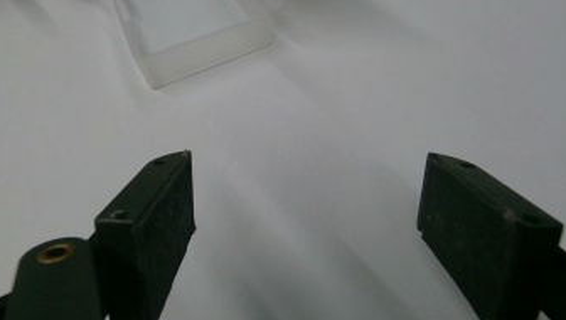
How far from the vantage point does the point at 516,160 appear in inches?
5.79

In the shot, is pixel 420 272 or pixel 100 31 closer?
pixel 420 272

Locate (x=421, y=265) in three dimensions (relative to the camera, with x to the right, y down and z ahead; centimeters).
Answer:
(4.7, 3.5, 12.6)

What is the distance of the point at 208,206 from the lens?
5.65 inches

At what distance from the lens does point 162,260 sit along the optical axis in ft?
0.254

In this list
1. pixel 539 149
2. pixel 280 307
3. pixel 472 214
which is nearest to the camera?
pixel 472 214

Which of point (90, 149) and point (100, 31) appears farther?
point (100, 31)

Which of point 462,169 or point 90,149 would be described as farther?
point 90,149

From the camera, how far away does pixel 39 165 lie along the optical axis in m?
0.161

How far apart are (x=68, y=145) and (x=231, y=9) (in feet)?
0.393

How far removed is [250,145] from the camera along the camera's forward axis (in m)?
0.159

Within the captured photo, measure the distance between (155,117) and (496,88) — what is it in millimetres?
159

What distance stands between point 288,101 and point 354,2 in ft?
0.282

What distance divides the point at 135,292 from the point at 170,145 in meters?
0.101

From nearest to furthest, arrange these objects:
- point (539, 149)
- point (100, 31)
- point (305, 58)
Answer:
point (539, 149) < point (305, 58) < point (100, 31)

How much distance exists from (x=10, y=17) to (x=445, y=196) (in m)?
0.287

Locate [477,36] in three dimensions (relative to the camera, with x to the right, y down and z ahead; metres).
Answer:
(0.100, -0.064, 0.189)

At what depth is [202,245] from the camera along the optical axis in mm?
135

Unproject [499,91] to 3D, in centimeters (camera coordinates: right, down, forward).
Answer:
(9.8, -3.1, 16.8)

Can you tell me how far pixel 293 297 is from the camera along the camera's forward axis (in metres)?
0.122

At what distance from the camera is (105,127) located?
0.563 feet

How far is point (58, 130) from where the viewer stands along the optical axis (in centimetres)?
17.3

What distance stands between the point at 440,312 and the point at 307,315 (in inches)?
1.64
